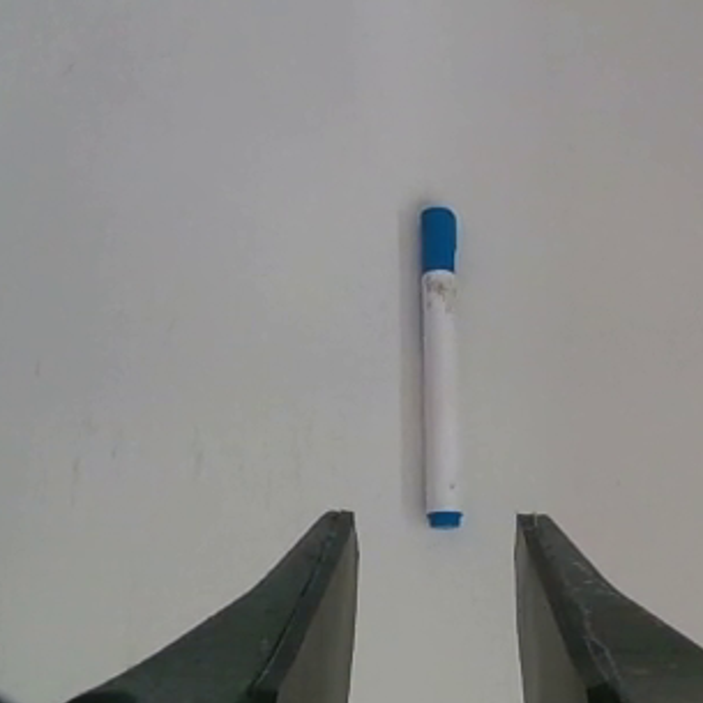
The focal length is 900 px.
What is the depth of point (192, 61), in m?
0.418
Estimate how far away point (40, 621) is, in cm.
34.6
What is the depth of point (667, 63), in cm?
45.8
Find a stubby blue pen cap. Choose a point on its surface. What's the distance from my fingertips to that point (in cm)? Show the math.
Where the fingertips would meet: pixel (429, 535), depth: about 14.9 cm
Stubby blue pen cap: pixel (439, 224), depth: about 40.2 cm
Ahead = object depth - fingertip depth = 40.2 - 14.9 = 25.3 cm
Right of the fingertips: about 0.1 cm
Down from the fingertips: about -10.7 cm
Straight-line distance = sqrt(ahead^2 + right^2 + down^2) = sqrt(25.3^2 + 0.1^2 + (-10.7)^2) = 27.5 cm
